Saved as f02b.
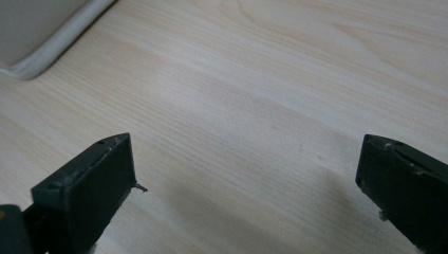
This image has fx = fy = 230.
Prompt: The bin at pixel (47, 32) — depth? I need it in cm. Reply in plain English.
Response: That's 14.7 cm.

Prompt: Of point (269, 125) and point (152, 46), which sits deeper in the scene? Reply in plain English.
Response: My answer is point (152, 46).

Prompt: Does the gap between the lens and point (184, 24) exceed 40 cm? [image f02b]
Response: nope

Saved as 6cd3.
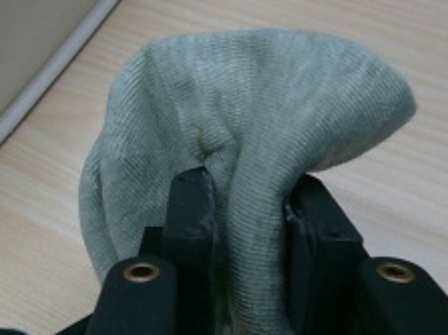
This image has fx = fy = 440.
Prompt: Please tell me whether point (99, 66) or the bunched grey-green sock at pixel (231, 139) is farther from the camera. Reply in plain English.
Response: It would be point (99, 66).

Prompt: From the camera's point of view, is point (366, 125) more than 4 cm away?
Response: yep

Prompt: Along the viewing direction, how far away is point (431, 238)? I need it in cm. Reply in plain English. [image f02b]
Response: Looks like 6.1 cm.

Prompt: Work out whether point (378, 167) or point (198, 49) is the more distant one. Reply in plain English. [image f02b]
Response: That would be point (198, 49).

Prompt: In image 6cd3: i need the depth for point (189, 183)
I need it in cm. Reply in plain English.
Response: It's 9.6 cm away.

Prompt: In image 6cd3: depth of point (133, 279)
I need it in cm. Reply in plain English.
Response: Close to 6.9 cm.

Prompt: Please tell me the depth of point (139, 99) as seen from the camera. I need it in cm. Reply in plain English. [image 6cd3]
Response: Close to 9.8 cm.

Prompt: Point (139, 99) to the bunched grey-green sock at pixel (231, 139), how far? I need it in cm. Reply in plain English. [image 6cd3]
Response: That's roughly 2.4 cm.

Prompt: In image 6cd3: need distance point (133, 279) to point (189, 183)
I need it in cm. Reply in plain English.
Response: Around 3.2 cm.

